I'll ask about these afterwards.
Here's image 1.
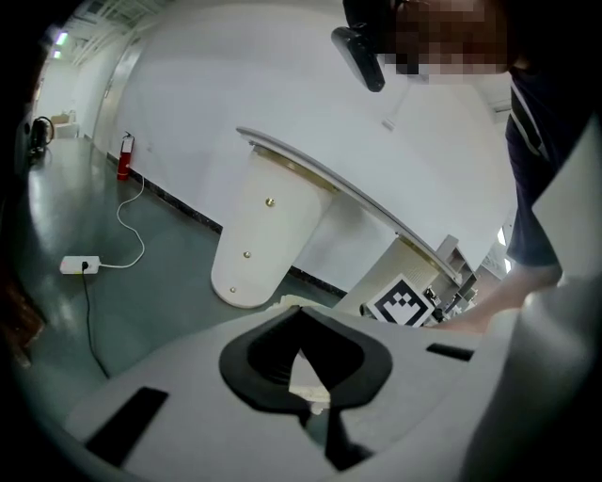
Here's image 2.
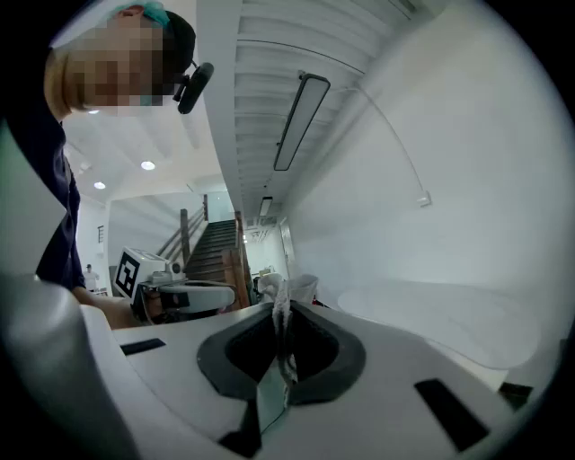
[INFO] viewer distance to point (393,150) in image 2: 782 mm
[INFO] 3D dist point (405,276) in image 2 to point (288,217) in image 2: 2684 mm
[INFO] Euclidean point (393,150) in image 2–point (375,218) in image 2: 577 mm
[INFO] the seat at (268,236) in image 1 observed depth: 478 mm
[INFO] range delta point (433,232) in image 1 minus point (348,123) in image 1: 219 mm
